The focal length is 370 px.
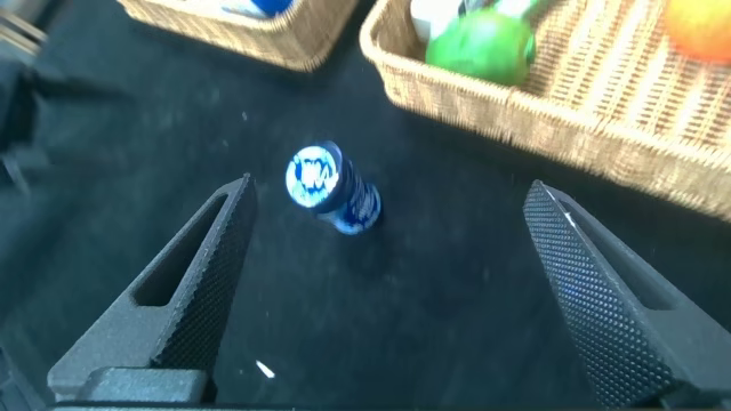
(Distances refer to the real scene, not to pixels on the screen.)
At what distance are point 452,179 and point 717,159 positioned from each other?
159 millimetres

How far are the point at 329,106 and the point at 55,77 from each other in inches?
20.30

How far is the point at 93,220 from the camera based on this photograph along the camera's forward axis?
1.504ft

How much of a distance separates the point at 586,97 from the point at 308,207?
0.741ft

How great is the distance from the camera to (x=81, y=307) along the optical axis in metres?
0.42

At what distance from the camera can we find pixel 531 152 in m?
0.29

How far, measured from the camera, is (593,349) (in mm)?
90

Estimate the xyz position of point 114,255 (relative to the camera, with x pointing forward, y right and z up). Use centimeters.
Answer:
(42.8, -28.9, -5.3)

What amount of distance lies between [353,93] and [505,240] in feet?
0.66

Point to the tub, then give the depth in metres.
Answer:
[331,187], 0.252 metres

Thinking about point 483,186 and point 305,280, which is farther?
point 305,280

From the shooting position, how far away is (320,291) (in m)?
0.32

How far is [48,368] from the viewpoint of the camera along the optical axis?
1.361 ft

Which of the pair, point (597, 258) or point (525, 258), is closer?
point (597, 258)

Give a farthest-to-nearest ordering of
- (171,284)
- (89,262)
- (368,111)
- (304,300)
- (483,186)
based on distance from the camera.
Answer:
(89,262) → (368,111) → (304,300) → (483,186) → (171,284)

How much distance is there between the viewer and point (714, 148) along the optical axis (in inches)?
9.52

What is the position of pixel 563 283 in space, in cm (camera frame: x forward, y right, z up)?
(10.4, 5.6, -2.1)

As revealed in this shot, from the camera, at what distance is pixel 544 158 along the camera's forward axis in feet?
0.92
